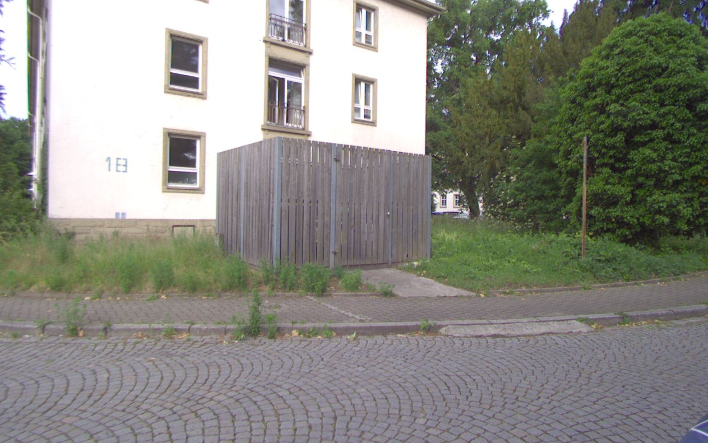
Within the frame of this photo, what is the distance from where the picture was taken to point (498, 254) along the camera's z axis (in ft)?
33.0

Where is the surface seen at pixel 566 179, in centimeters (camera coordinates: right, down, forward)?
(708, -134, 1508)

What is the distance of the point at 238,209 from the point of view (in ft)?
32.1

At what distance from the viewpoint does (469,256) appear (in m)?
9.53

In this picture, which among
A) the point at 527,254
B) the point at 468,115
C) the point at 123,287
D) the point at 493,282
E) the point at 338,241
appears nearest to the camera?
the point at 123,287

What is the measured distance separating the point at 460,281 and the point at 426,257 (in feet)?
6.53

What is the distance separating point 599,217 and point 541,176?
12.8ft

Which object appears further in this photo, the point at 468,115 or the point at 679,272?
the point at 468,115

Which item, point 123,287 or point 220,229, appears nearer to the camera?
point 123,287

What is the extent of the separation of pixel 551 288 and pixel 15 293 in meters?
9.45

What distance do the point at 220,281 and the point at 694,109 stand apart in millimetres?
12710

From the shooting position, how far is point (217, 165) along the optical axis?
10.8 metres

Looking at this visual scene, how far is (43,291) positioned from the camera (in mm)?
7514

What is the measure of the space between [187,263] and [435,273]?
4996 mm

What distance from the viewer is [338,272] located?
844 centimetres

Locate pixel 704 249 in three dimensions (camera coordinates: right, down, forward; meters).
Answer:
(10.70, 0.82, 13.95)

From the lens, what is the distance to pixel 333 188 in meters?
9.02

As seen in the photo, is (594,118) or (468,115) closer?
(594,118)

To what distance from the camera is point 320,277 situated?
7541 millimetres

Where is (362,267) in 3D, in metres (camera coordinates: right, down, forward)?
(0.18, 0.93, 9.53)

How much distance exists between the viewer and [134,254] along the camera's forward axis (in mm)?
7807

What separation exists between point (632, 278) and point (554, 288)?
233 centimetres

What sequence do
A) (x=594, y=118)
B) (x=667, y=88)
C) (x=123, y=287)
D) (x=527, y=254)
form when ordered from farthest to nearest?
1. (x=594, y=118)
2. (x=667, y=88)
3. (x=527, y=254)
4. (x=123, y=287)
